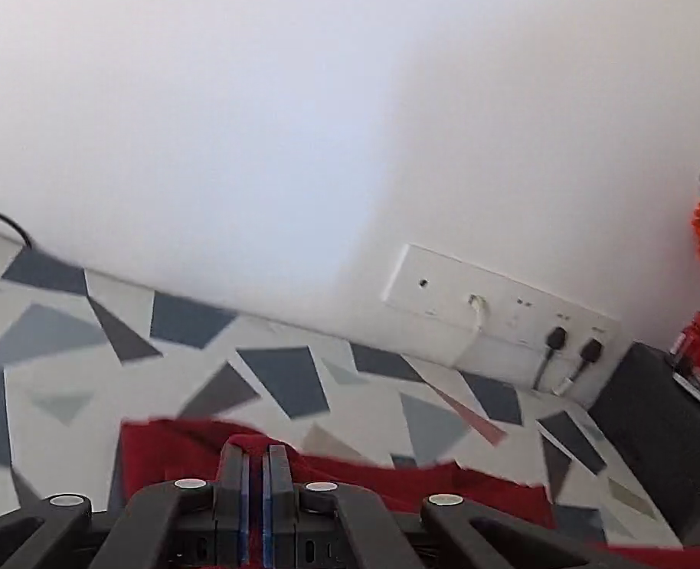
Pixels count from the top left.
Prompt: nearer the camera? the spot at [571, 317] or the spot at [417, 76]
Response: The spot at [417, 76].

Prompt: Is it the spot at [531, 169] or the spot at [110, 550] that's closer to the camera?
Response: It's the spot at [110, 550].

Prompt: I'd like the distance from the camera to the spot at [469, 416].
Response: That's 72.3 centimetres.

